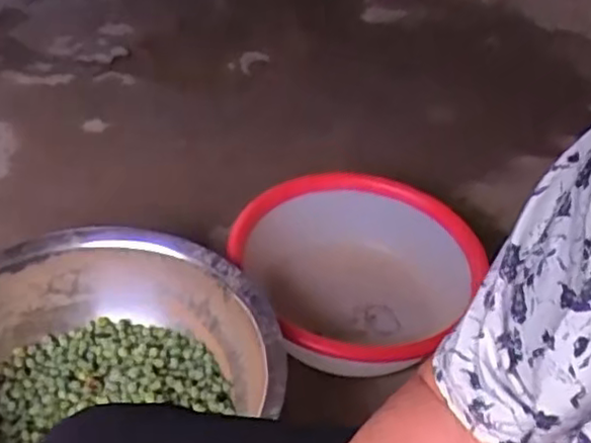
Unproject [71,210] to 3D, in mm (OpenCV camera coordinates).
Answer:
(-427, -20, 1302)

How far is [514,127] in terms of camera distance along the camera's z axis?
62.85 inches

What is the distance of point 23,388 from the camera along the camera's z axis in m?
0.899

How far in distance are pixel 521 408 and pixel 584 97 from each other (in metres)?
1.543

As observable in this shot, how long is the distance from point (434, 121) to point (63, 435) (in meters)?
1.209

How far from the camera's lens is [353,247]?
3.541 feet

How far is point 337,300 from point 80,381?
383 millimetres

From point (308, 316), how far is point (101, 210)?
1.655 feet

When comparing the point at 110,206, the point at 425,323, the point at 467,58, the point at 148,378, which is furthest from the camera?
the point at 467,58

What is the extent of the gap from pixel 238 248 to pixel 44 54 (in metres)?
0.791

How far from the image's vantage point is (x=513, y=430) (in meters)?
0.323

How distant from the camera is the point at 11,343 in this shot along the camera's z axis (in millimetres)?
927

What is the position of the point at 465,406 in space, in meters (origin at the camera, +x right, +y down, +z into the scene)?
(0.082, 0.089, 0.337)

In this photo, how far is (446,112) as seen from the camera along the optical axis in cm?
152.3

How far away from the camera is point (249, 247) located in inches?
40.25

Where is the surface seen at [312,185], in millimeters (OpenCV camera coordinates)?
(26, -56, 1082)

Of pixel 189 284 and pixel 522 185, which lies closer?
pixel 189 284

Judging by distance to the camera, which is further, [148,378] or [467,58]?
[467,58]

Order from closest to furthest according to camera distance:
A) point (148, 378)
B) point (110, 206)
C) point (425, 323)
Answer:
point (148, 378), point (425, 323), point (110, 206)

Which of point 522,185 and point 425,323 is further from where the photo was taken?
point 522,185

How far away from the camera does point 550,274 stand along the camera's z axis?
0.977 feet

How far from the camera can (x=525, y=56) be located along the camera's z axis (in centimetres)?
166.6

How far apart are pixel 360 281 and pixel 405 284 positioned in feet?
0.230
